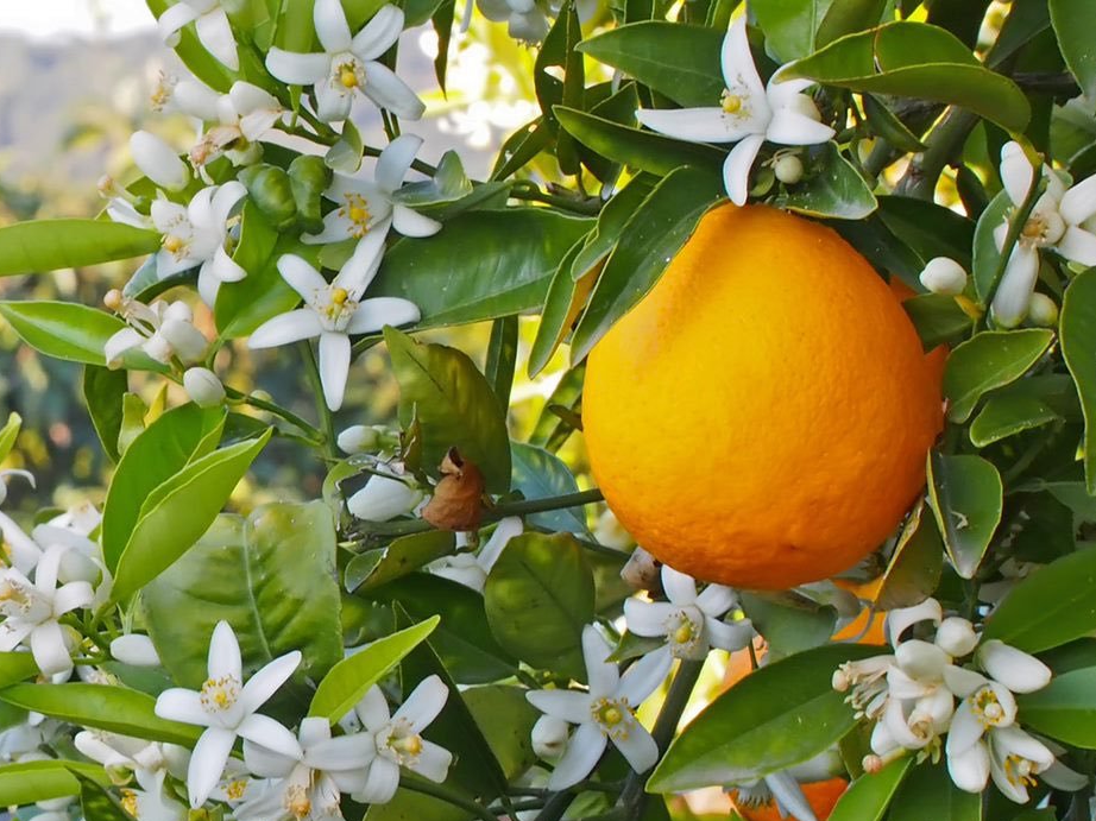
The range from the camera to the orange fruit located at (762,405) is 484 millimetres.
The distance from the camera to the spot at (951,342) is 519 millimetres.
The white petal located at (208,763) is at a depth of 500 millimetres.
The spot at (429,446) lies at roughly 540 millimetres from the camera.
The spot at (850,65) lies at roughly 470 millimetres from the camera.
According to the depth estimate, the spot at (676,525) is 501 millimetres from the camera.
